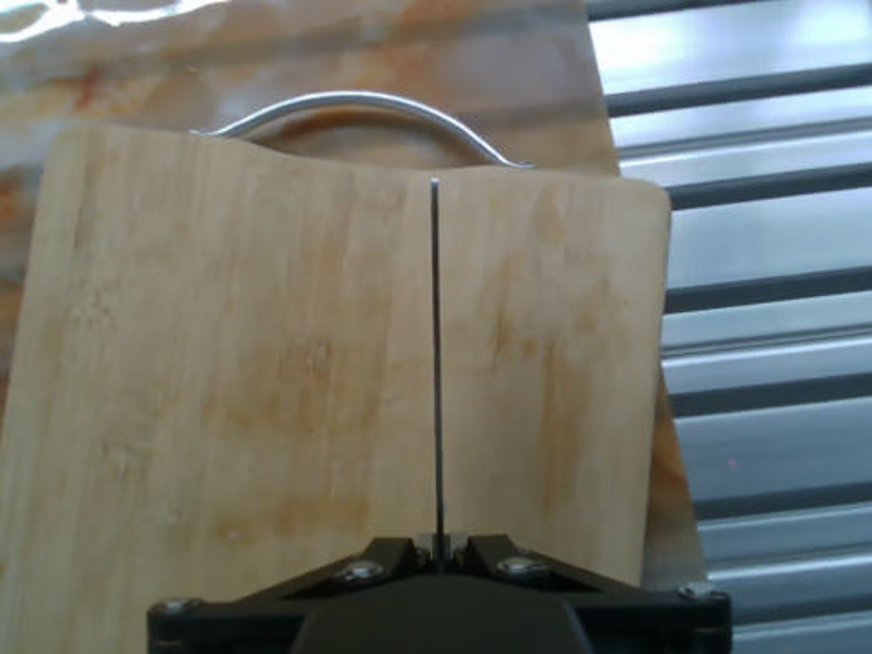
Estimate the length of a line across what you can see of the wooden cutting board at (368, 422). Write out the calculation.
True span ≈ 23.4 cm
Opposite edges: (11, 386), (649, 452)
Span in pixels = √((649 − 11)² + (452 − 386)²) = 641 px
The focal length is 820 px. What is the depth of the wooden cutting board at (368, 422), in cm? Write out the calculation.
Depth = focal length × true span / span in pixels = 820 × 23.4 / 641 = 29.9 cm
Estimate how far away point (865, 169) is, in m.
0.318
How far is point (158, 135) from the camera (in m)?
0.311
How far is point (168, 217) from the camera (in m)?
0.308
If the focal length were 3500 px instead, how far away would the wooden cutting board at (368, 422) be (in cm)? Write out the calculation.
Depth = focal length × true span / span in pixels = 3500 × 23.4 / 641 = 127.8 cm
